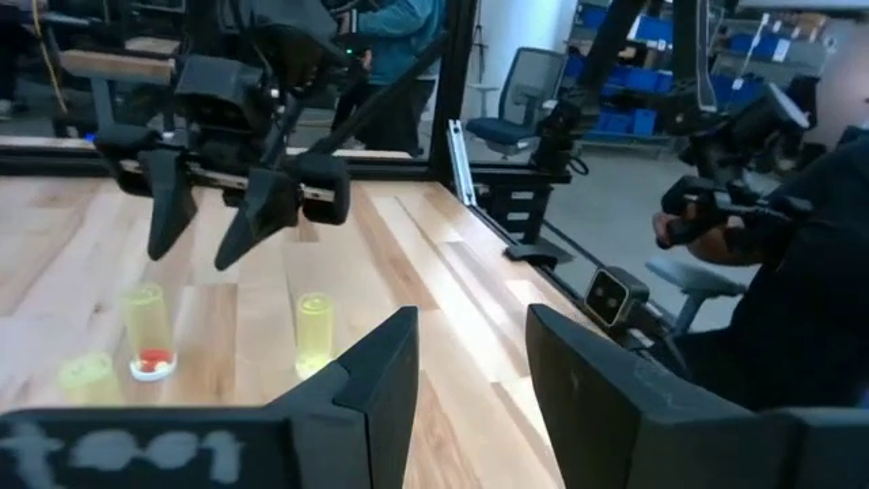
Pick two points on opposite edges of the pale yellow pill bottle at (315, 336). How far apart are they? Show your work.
Actual size ≈ 2.4 cm
Edges: (296, 336), (331, 336)
Apparent size = 331 − 296 = 35 px
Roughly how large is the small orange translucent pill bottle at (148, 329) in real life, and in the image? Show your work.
Actual size ≈ 6.5 cm
Edges: (143, 284), (155, 380)
Apparent size = √((155 − 143)² + (380 − 284)²) = 97 px
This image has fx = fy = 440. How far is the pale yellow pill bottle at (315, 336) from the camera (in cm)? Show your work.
Depth = focal length × actual size / apparent size = 440 × 2.4 / 35 = 30.2 cm
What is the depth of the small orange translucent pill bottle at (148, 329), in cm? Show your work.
Depth = focal length × actual size / apparent size = 440 × 6.5 / 97 = 29.5 cm
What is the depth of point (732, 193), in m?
0.479
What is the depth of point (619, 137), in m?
4.765
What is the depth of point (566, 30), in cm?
376.6
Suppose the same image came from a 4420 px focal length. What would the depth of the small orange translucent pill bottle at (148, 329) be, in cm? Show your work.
Depth = focal length × actual size / apparent size = 4420 × 6.5 / 97 = 296.2 cm
